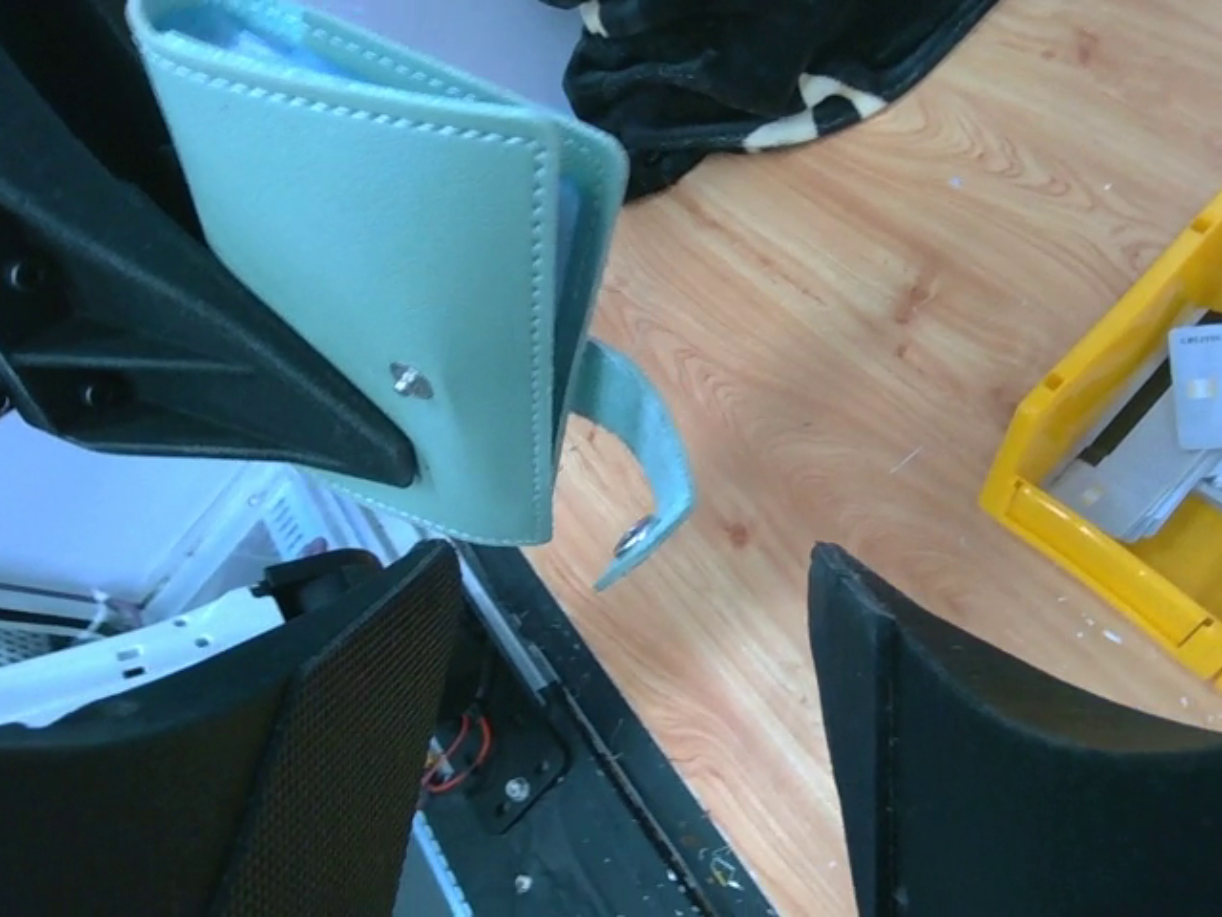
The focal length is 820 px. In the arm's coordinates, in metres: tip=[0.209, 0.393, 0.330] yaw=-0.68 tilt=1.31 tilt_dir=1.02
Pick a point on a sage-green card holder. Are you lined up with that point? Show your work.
Sage-green card holder: pixel (380, 249)
Where the gripper would land if lowered vertically: (935, 720)
Offset right in the picture ~ -0.017 m
Offset up in the picture ~ 0.038 m
Picture right, in the arm's axes = (cos(yaw), sin(yaw)) = (cos(-0.68), sin(-0.68)) = (0.778, -0.629)
Picture up, in the arm's axes = (-sin(yaw), cos(yaw)) = (0.629, 0.778)
Move = offset right * picture right + offset up * picture up = -0.017 * (0.778, -0.629) + 0.038 * (0.629, 0.778) = (0.011, 0.040) m
Target = tip + move = (0.209, 0.393) + (0.011, 0.040) = (0.220, 0.433) m
Length of the move = sqrt(0.011**2 + 0.040**2) = 0.041 m
Lined up (within 0.02 m)? 0.041 >= 0.02, so no
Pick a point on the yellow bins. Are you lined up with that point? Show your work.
Yellow bins: pixel (1104, 575)
Where the gripper would land if lowered vertically: (935, 720)
Offset right in the picture ~ 0.086 m
Offset up in the picture ~ 0.053 m
Picture right, in the arm's axes = (cos(yaw), sin(yaw)) = (cos(-0.68), sin(-0.68)) = (0.778, -0.629)
Picture up, in the arm's axes = (-sin(yaw), cos(yaw)) = (0.629, 0.778)
Move = offset right * picture right + offset up * picture up = 0.086 * (0.778, -0.629) + 0.053 * (0.629, 0.778) = (0.100, -0.013) m
Target = tip + move = (0.209, 0.393) + (0.100, -0.013) = (0.309, 0.380) m
Length of the move = sqrt(0.100**2 + (-0.013)**2) = 0.101 m
Lined up (within 0.02 m)? 0.101 >= 0.02, so no
